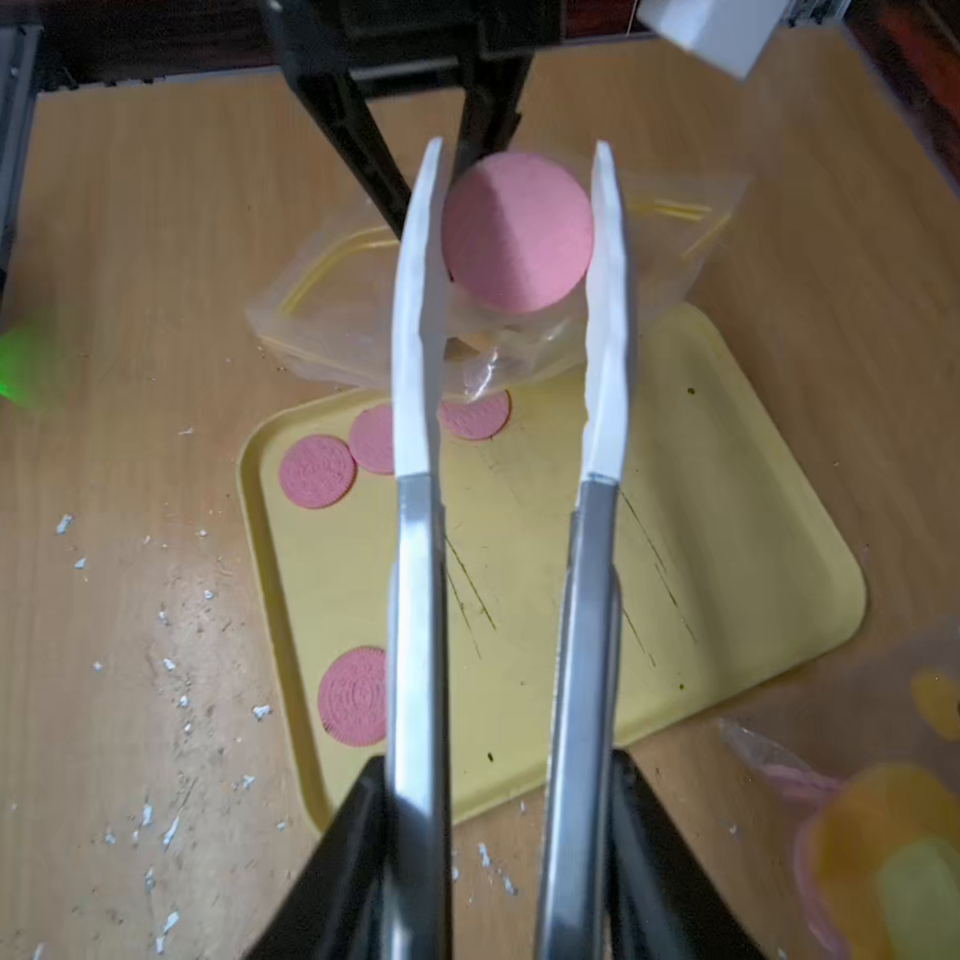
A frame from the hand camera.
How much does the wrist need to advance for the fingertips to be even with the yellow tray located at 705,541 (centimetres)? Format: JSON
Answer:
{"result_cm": 19.9}
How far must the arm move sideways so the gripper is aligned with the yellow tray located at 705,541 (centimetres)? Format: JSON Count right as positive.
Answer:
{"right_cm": 12.4}
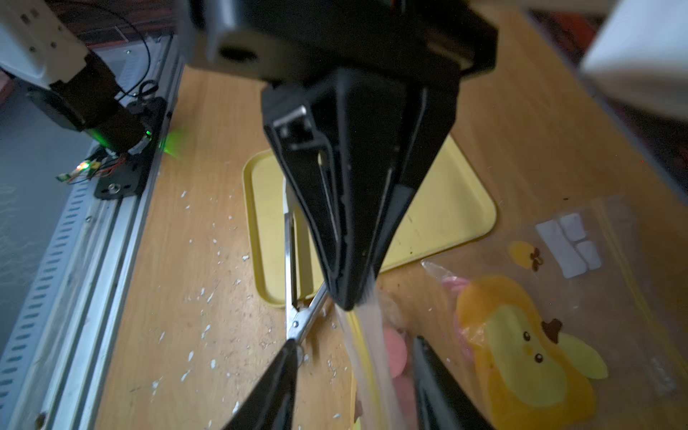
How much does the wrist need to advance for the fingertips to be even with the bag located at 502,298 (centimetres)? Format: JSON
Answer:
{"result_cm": 10.8}
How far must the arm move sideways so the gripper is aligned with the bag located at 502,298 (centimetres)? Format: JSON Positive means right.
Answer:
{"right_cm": 14.4}
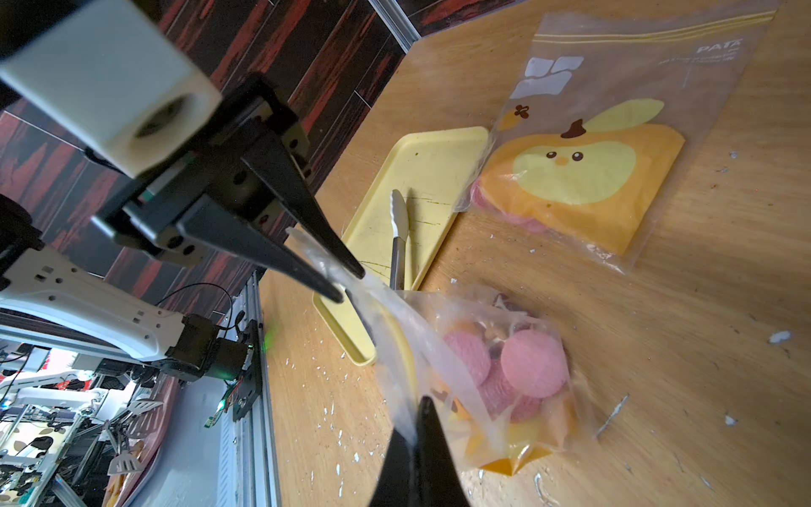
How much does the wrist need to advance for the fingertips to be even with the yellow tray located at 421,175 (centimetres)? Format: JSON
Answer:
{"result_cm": 35.5}
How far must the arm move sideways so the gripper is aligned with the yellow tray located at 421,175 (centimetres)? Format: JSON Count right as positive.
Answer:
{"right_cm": 1.3}
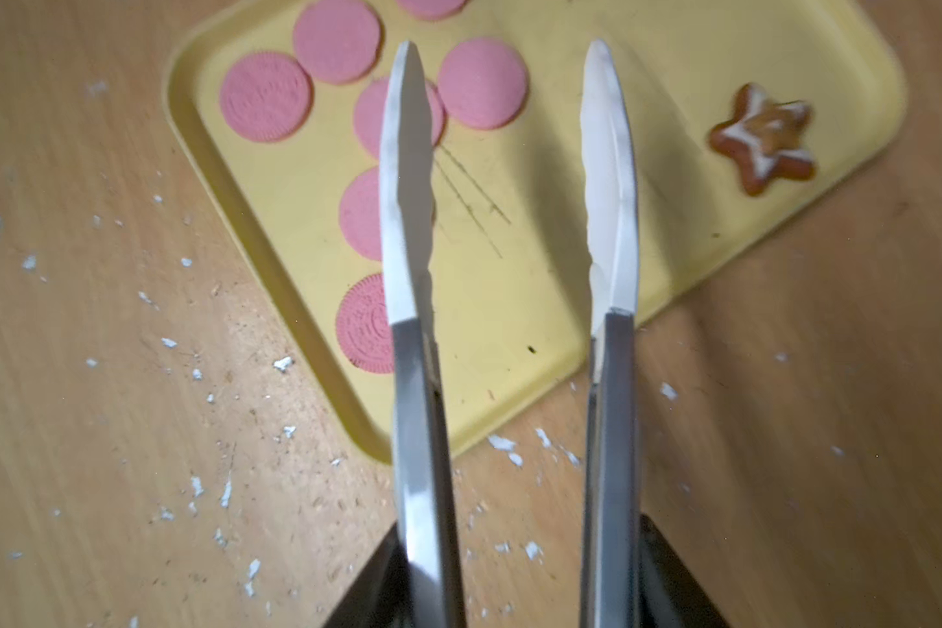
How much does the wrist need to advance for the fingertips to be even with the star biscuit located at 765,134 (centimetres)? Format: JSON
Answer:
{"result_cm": 14.9}
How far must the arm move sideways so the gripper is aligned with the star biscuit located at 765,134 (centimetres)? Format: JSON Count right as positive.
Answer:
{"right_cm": 11.6}
